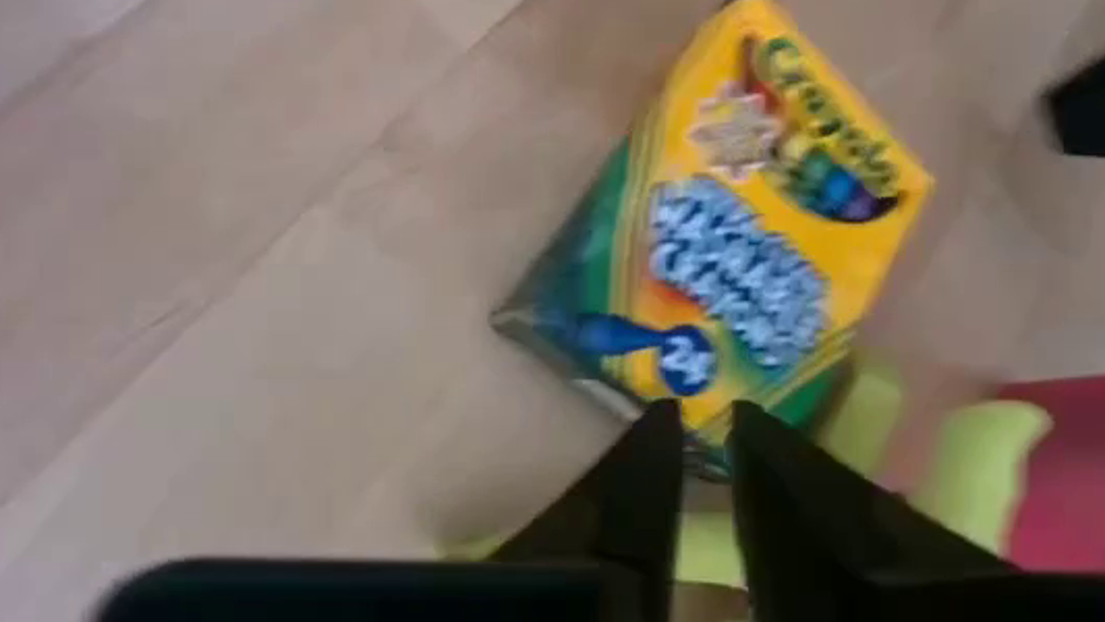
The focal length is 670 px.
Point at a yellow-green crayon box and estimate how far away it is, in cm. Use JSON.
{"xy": [695, 293], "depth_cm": 15.2}
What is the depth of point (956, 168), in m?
0.23
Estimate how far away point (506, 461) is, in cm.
15.9
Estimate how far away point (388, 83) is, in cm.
15.0
